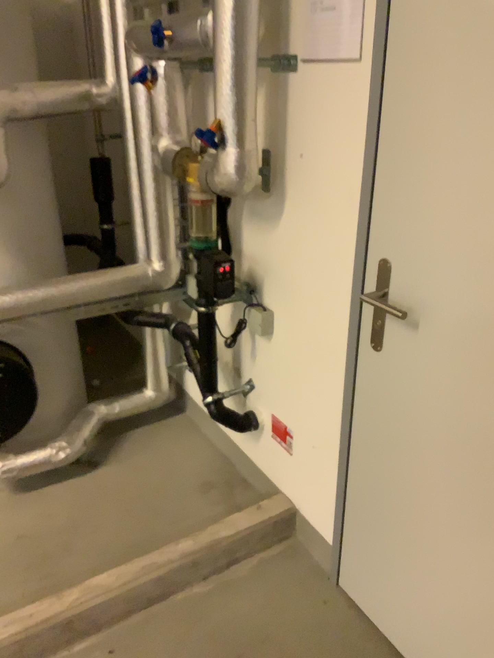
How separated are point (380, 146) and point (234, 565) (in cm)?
136

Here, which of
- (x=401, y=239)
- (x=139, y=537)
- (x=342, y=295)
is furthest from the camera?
(x=139, y=537)

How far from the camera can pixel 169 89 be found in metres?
1.69

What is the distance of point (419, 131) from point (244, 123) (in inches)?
20.9

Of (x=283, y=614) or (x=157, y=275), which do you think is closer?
(x=283, y=614)

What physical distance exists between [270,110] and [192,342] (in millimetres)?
863

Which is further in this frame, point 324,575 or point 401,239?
point 324,575

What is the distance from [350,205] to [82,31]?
2.13m

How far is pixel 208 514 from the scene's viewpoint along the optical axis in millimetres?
2023

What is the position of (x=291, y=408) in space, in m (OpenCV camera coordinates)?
(0.14, 0.28, 1.79)

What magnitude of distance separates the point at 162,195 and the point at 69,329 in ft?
2.37

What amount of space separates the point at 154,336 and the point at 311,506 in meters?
1.07

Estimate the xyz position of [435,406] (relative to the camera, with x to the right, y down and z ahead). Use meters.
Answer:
(0.41, 0.18, 1.20)

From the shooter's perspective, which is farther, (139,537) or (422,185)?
(139,537)

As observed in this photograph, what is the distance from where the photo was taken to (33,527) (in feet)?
6.40

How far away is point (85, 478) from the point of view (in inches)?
86.1

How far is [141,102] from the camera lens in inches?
74.7

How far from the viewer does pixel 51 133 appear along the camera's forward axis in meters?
2.78

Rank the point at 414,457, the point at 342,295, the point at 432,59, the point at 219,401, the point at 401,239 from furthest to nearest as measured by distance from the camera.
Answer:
the point at 219,401 → the point at 342,295 → the point at 414,457 → the point at 401,239 → the point at 432,59

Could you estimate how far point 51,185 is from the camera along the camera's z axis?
7.15 feet

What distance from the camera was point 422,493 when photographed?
1.30 m

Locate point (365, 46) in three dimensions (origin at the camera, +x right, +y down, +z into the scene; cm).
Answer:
(25, -58, 117)

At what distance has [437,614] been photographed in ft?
4.41
